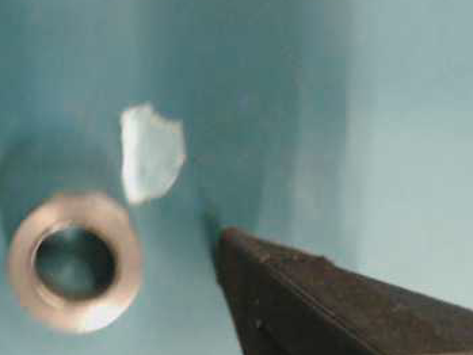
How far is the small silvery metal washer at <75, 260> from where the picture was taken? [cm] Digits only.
15.9
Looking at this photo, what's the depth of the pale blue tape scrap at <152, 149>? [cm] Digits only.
15.5
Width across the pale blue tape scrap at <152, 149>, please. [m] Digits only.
0.012
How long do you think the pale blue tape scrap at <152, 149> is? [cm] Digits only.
1.7
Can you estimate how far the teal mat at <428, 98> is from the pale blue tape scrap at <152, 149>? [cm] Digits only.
5.0
